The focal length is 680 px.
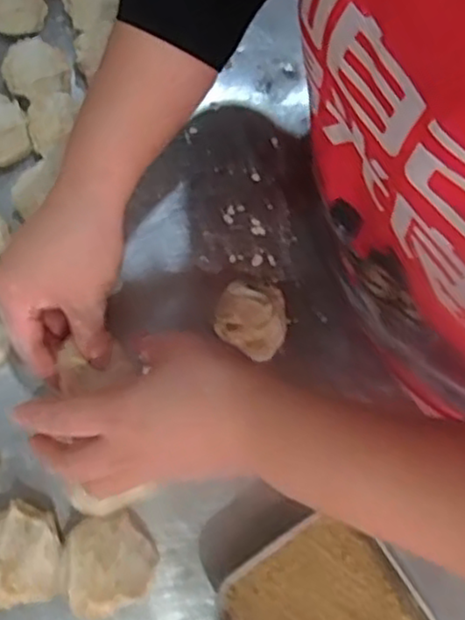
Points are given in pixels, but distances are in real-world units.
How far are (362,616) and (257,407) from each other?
193 millimetres

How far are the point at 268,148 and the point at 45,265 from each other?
238mm

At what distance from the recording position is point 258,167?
21.48 inches

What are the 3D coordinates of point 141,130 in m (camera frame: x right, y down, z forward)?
(-0.050, -0.100, 0.367)

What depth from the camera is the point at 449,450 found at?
32.9 cm

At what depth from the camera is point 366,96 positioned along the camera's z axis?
0.820ft

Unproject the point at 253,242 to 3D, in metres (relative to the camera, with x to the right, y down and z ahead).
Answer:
(0.015, -0.055, 0.532)

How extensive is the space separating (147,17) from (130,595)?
0.34m

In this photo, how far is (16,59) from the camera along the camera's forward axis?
1.651 feet

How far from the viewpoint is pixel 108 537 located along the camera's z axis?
0.46m

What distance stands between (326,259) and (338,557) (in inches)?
7.47

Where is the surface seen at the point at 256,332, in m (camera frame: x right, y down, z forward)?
(0.014, 0.010, 0.484)

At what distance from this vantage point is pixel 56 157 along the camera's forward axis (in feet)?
1.63

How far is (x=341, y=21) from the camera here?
239mm

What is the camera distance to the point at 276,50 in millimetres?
557

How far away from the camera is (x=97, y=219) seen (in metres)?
0.38
